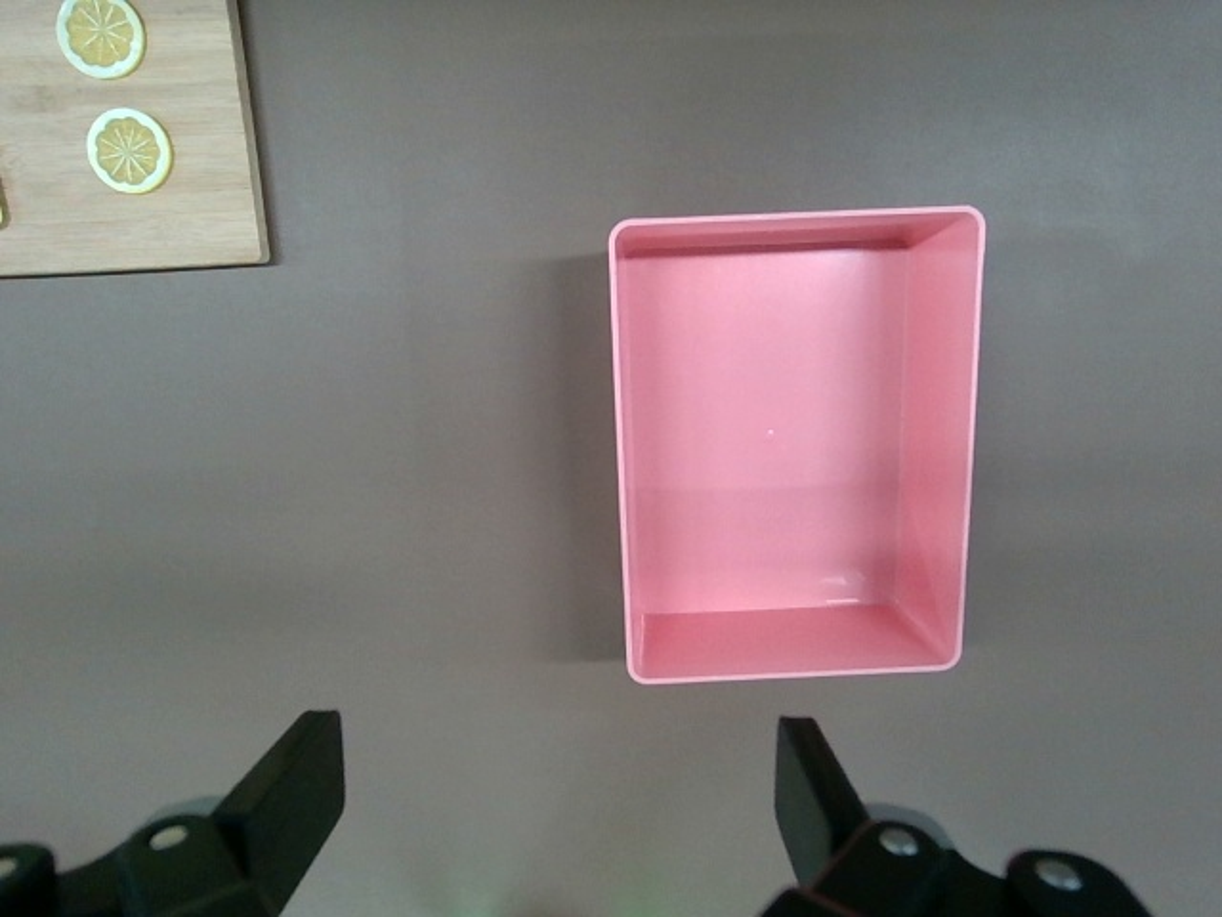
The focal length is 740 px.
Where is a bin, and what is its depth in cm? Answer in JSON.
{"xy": [797, 446], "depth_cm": 59.6}
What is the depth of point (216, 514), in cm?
60.9
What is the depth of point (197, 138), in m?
0.539
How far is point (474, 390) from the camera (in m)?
0.589
